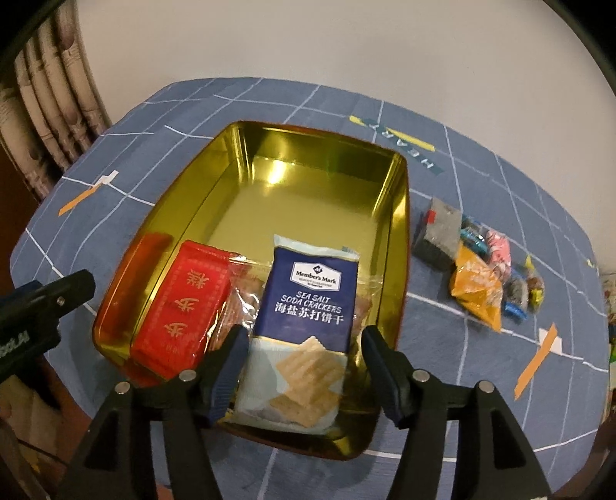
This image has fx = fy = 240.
With the navy cracker packet at (308, 295) as the goal, is the required motion of the blue gridded cloth at (154, 141) to the left or to the right in the image? -> right
Does the navy cracker packet at (308, 295) measure over 30 millimetres across? (yes/no) -> Yes
Judging by depth from the camera, is the blue gridded cloth at (154, 141) farther or closer than the yellow snack packet at (476, 287)? -> farther
If the blue gridded cloth at (154, 141) were slid to the yellow snack packet at (476, 287), which way would it move in the image, down or up? -> down
Seen from the wrist camera, is moving the navy cracker packet at (308, 295) toward the yellow snack packet at (476, 287) a move to the right or to the left? -> right
Imagine the robot picked up the navy cracker packet at (308, 295) and placed it at the blue gridded cloth at (154, 141). Would it have moved the object closer to the camera or farther from the camera? -> farther
Relative to the photo, should the blue gridded cloth at (154, 141) be pushed down or up so it arrives at the navy cracker packet at (308, 295)? -> down
